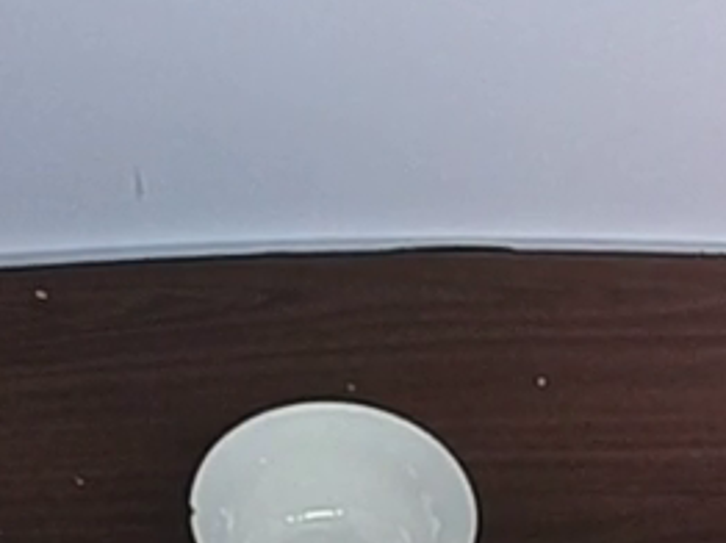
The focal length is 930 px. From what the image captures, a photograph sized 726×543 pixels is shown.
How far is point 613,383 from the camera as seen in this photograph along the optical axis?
0.540 meters

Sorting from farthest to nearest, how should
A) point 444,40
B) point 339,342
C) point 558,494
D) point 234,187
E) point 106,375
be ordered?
point 234,187 → point 444,40 → point 339,342 → point 106,375 → point 558,494

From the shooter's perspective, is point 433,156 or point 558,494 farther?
point 433,156

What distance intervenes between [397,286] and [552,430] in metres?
0.147

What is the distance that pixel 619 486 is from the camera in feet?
1.544

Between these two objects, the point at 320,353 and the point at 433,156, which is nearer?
the point at 320,353

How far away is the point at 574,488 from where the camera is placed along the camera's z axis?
468 millimetres

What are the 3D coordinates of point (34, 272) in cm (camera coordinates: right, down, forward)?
(-21.3, -0.4, 58.4)

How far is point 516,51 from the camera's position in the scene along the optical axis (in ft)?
1.952

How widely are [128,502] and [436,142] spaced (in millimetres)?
318

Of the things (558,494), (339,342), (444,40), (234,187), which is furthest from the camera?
(234,187)

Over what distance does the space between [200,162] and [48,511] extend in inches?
10.32

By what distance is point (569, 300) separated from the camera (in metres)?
0.604

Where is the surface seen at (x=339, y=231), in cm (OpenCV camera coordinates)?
(-1.6, -2.8, 65.4)

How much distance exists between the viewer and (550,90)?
24.26 inches

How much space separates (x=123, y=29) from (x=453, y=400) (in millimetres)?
297

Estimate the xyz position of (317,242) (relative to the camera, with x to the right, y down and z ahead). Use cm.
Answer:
(-3.1, -2.0, 63.2)

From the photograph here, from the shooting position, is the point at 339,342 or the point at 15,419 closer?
the point at 15,419

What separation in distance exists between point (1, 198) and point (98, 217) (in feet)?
0.222

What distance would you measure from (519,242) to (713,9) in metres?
0.214

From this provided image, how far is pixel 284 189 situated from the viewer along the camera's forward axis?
2.064 feet

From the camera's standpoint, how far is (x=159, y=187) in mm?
612

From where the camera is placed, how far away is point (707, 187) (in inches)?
26.81
